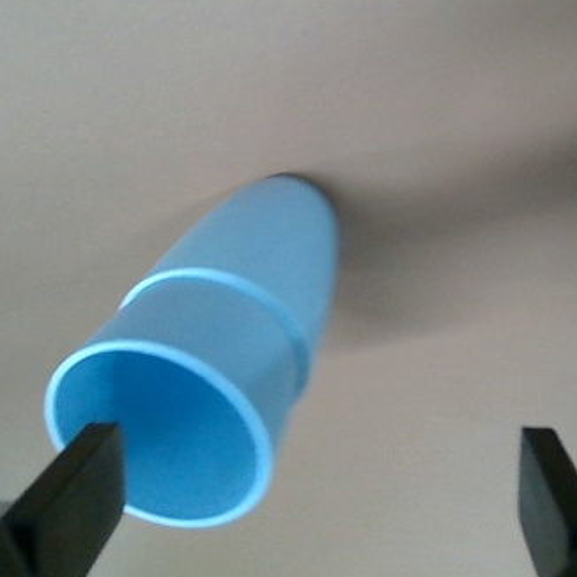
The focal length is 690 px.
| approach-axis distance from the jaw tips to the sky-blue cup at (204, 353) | 35 millimetres |
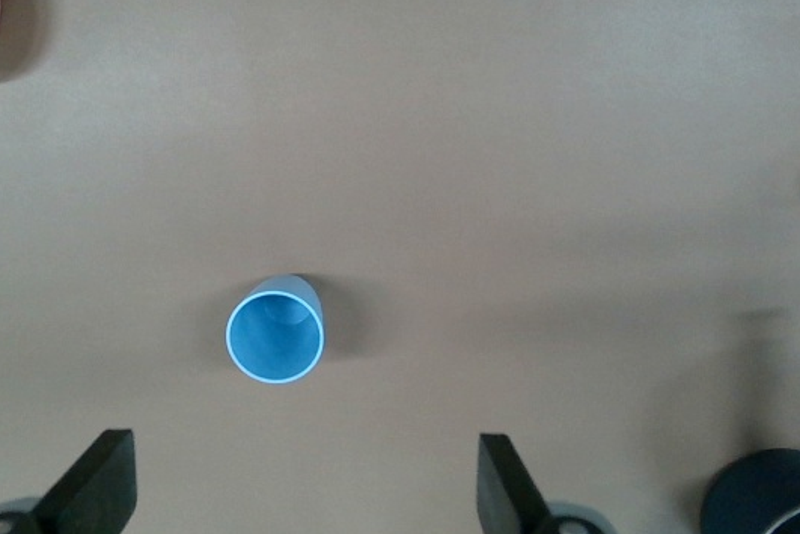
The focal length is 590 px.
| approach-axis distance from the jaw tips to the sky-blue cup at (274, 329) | 381 millimetres |
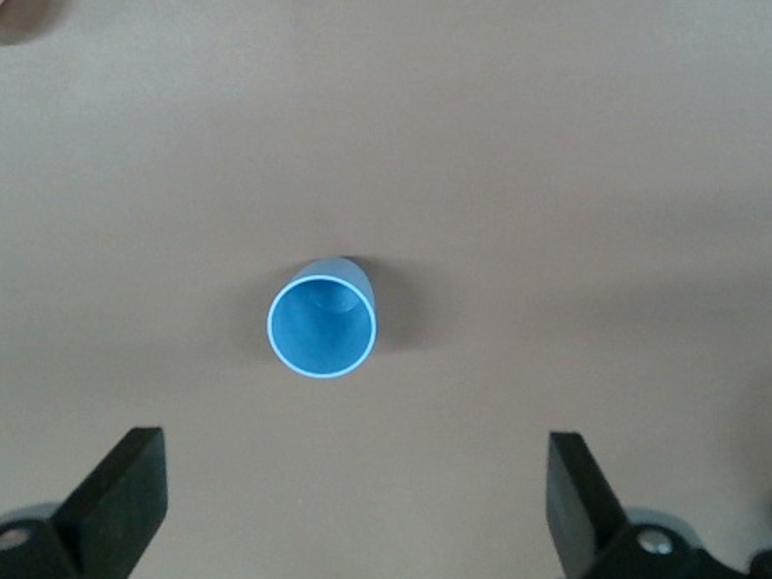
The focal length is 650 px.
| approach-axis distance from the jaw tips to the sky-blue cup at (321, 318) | 385 millimetres |
